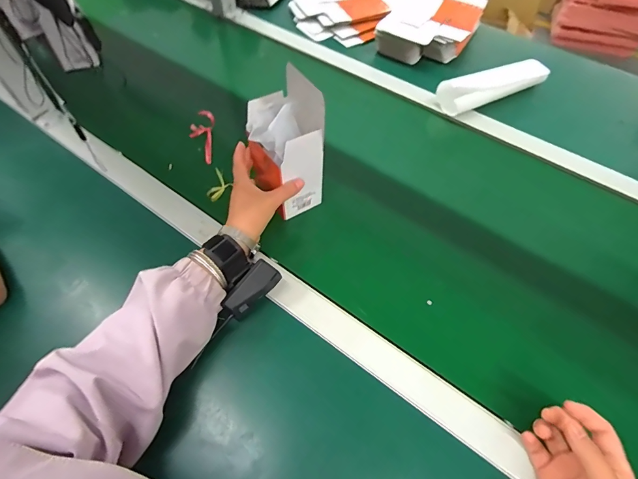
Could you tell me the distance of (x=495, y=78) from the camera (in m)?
0.62

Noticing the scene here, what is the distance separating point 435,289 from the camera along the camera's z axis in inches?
19.18

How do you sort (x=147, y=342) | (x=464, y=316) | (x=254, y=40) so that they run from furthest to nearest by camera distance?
(x=254, y=40), (x=464, y=316), (x=147, y=342)

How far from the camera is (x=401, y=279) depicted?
0.50 meters

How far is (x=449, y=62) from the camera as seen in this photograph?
2.422ft

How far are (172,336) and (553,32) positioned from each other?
8.638 ft

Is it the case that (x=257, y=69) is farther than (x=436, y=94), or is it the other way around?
(x=257, y=69)

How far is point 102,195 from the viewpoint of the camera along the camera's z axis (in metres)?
0.53

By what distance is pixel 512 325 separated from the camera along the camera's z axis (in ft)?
1.48

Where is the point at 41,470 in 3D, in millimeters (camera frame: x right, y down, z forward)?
(-161, 134, 213)

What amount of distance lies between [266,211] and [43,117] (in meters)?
0.46

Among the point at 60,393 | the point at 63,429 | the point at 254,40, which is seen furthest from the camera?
the point at 254,40

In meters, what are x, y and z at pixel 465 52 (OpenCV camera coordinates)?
(0.318, -0.406, 0.795)

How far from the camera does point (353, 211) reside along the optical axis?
51.1 centimetres

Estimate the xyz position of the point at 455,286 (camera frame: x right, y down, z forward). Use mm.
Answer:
(178, 62, 479)

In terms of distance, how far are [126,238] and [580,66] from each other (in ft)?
2.92

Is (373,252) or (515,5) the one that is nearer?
(373,252)

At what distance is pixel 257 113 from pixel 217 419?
0.35 metres

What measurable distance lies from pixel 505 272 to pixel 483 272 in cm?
3.1

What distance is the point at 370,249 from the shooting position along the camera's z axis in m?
0.51

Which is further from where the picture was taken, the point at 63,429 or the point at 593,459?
the point at 593,459

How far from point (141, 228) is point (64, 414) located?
29.3 cm

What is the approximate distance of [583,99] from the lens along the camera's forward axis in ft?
2.24
